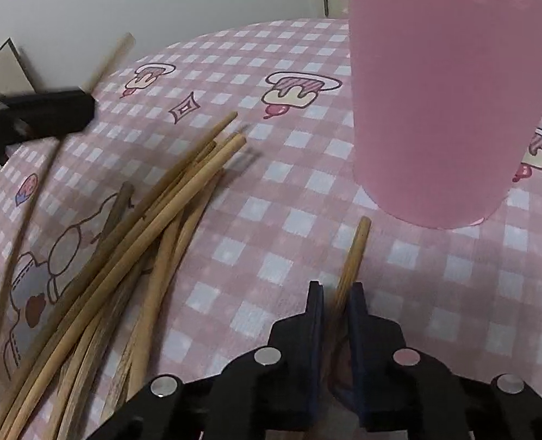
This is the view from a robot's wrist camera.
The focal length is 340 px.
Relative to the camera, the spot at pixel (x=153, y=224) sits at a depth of 153 millimeters.
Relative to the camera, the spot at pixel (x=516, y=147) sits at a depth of 95 millimeters.
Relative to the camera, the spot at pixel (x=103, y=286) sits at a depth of 141 millimeters.
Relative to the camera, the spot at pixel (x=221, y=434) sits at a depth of 58 millimeters.
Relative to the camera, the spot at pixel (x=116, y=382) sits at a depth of 126 millimeters.
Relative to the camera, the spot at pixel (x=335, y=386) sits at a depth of 109 millimeters.
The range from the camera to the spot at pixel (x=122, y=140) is 223 millimeters.
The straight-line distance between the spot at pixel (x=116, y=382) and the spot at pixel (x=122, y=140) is 163 millimeters.
